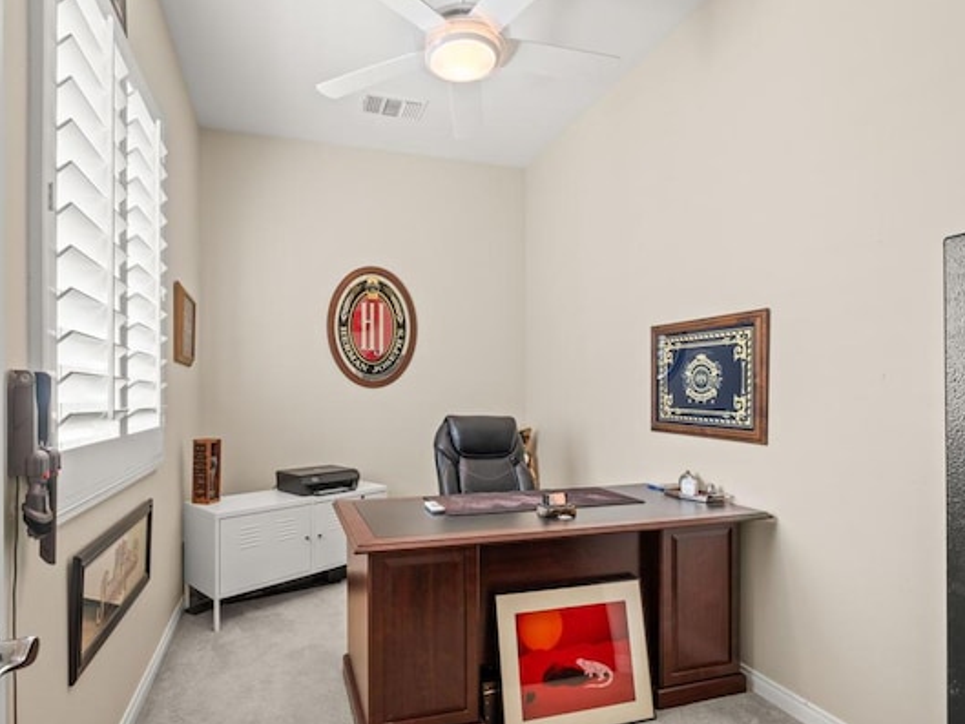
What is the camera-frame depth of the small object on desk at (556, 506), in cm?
241.2
